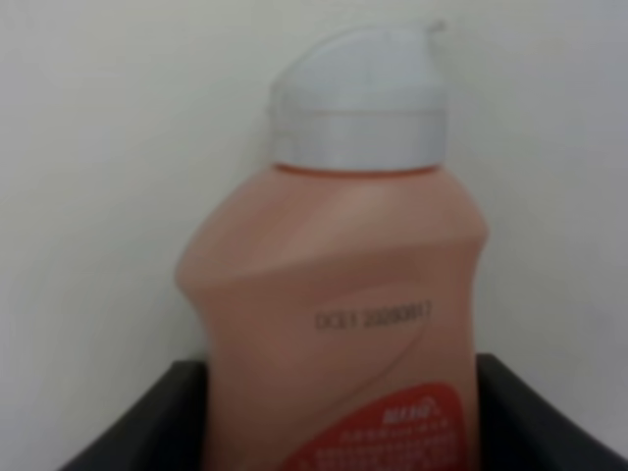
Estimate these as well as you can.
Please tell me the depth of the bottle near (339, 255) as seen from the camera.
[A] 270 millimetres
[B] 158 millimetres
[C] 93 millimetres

C

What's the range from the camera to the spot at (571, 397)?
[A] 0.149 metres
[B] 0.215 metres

A

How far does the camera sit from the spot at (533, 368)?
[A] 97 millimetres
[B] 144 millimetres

B

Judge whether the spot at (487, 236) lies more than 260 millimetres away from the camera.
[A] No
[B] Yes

A

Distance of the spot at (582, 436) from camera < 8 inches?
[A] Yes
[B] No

A

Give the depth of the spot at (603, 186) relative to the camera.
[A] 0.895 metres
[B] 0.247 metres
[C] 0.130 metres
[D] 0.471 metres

C

